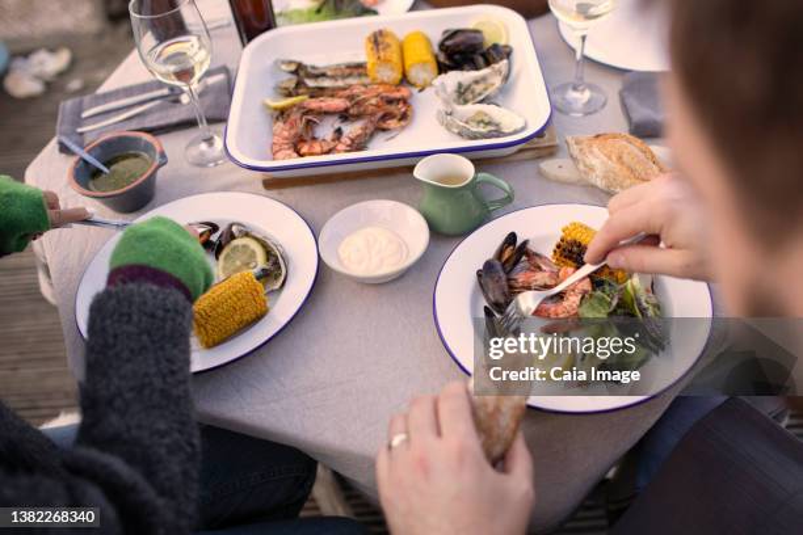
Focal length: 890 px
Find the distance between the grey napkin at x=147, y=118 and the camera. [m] 1.096 metres.
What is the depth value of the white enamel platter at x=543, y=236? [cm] 88.6 centimetres.
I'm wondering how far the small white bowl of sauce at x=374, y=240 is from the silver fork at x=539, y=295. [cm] 18.3 centimetres.
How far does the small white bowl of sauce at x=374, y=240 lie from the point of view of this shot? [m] 0.882 metres.
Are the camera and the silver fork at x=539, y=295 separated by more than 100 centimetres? Nope.
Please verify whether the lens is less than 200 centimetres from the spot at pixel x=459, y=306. Yep.
